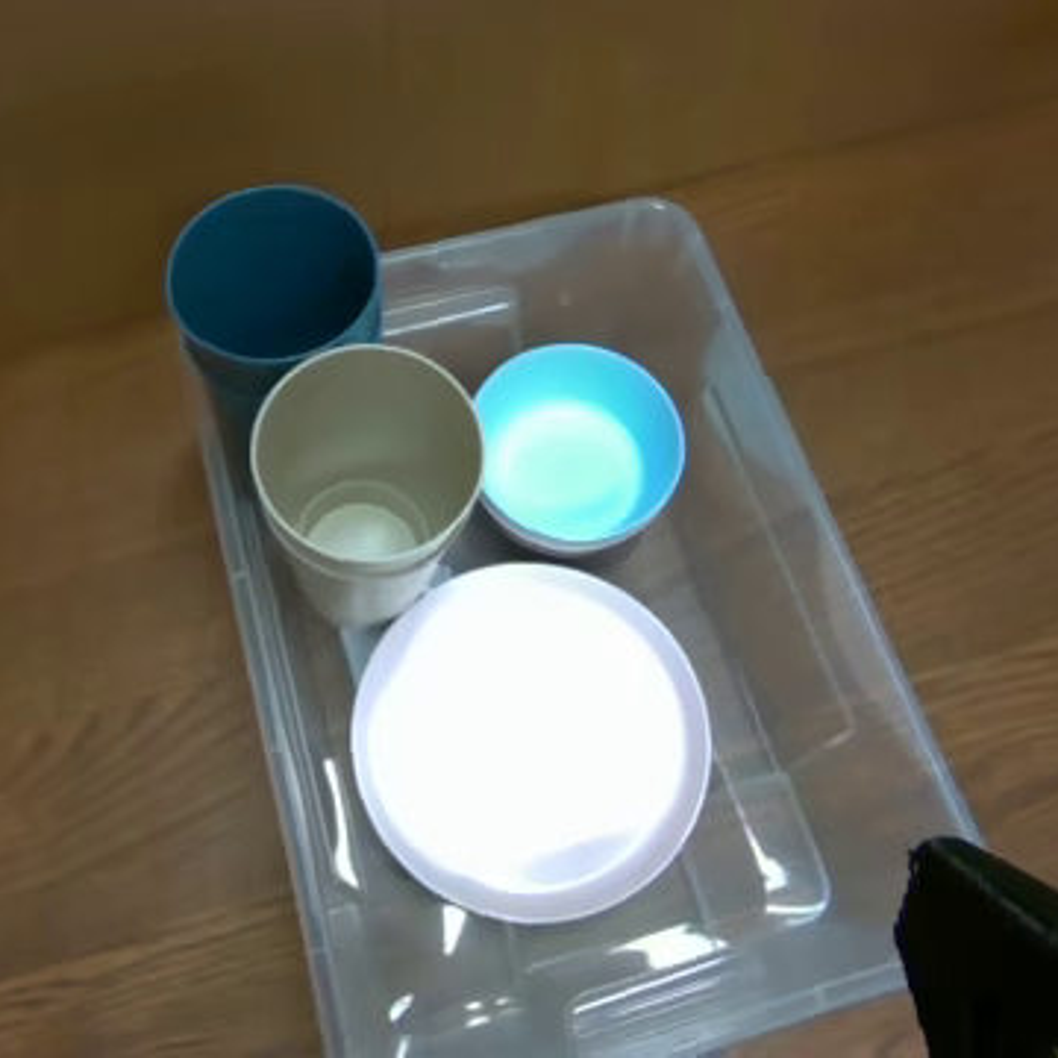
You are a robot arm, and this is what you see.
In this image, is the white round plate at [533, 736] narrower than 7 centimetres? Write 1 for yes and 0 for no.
0

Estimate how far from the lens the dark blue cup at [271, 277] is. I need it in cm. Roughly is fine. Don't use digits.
Forty-five centimetres

